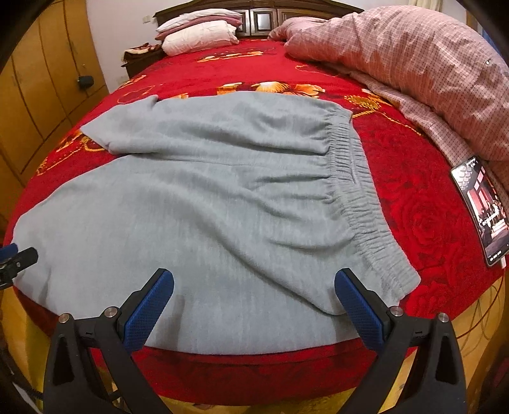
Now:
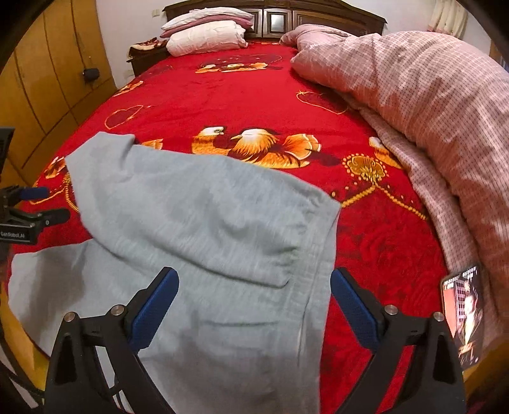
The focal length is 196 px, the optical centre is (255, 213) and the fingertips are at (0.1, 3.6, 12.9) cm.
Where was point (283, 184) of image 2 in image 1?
[304, 102]
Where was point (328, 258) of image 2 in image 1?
[354, 136]
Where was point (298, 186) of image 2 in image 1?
[316, 102]
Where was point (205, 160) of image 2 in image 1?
[234, 94]
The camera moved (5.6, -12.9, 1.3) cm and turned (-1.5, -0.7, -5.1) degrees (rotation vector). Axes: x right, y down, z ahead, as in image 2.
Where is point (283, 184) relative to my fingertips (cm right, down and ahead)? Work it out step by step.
In image 1: (304, 102)
Lens distortion: too large to triangulate
Depth by eye ≈ 22.9 cm
Right of the camera = (x - centre x) * depth / focal length = (283 - 255) * 22.9 / 196 = 3.3 cm
Down from the camera = (y - centre y) * depth / focal length = (184 - 213) * 22.9 / 196 = -3.4 cm
From the fingertips = (right, down, depth) - fingertips = (3.3, -3.4, 22.9) - (0.1, 3.6, 12.9) = (3.2, -7.0, 10.0) cm
Between the fingers? no
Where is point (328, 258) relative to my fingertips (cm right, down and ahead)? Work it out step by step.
In image 1: (354, 136)
Lens distortion: too large to triangulate
Depth by eye ≈ 17.9 cm
Right of the camera ≈ 7.2 cm
Down from the camera ≈ 4.4 cm
From the fingertips = (right, down, depth) - fingertips = (7.2, 4.4, 17.9) - (0.1, 3.6, 12.9) = (7.1, 0.8, 5.0) cm
Between the fingers? no
